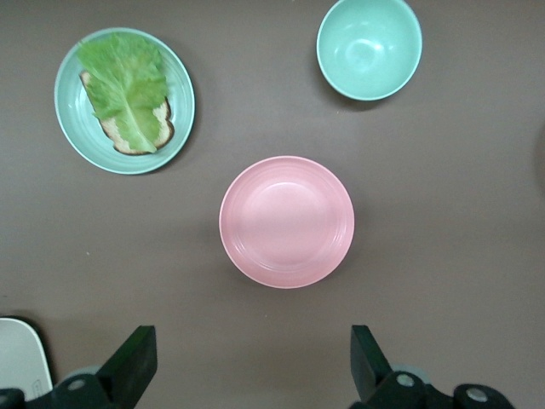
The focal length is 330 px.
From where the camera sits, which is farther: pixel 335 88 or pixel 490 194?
pixel 490 194

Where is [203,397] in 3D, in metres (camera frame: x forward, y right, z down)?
(0.554, -0.121, 0.320)

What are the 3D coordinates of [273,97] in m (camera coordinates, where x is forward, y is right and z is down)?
(0.485, -0.002, -0.163)

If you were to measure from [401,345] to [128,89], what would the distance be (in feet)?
1.860

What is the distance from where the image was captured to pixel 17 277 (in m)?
0.530

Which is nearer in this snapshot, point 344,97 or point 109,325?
point 344,97

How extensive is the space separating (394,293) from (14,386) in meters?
0.638

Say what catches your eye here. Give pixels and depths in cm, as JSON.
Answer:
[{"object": "pink plate", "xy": [288, 221], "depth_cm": 50.7}]

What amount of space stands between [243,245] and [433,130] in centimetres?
33.3

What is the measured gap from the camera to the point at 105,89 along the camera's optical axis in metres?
0.455

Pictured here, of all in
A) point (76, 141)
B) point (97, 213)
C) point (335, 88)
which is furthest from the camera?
point (97, 213)

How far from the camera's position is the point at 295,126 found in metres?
0.490

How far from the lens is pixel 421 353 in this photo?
21.04 inches

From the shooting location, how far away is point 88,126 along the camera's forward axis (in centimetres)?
48.1

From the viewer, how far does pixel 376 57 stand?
1.516 ft

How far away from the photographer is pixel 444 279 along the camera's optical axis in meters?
0.516

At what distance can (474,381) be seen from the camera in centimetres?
53.9

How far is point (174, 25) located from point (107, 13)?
0.099 m
